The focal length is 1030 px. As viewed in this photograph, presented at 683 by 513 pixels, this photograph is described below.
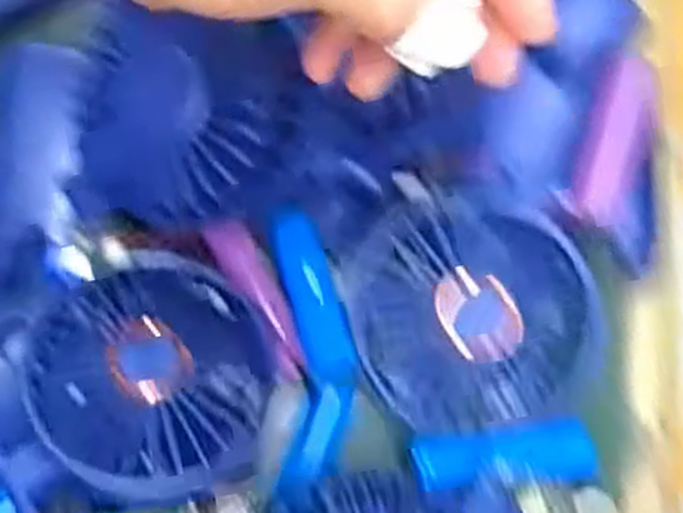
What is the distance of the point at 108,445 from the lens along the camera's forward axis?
0.338m

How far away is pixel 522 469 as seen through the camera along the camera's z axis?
39.9 cm

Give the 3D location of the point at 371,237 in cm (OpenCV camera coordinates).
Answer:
(1.0, -0.7, 39.3)

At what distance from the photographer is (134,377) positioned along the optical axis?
34.6cm

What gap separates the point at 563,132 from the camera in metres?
0.424

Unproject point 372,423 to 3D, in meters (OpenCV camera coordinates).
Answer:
(0.010, 0.061, 0.395)

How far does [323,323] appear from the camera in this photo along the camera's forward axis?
394mm

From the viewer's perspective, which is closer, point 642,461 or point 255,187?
point 255,187

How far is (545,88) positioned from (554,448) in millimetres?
139

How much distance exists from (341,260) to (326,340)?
0.100ft

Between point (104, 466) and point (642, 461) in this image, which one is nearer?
point (104, 466)

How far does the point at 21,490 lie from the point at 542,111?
244 millimetres

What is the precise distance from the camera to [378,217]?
391 millimetres

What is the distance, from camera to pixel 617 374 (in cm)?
41.6

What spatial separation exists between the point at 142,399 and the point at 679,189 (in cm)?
22.9

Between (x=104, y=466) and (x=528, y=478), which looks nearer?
(x=104, y=466)

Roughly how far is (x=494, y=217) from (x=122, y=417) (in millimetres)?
159

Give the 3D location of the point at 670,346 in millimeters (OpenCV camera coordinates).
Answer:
(126, 34, 428)

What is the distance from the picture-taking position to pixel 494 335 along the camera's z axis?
14.95 inches

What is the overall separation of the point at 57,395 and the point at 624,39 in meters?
0.259

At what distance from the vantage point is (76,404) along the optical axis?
344 mm
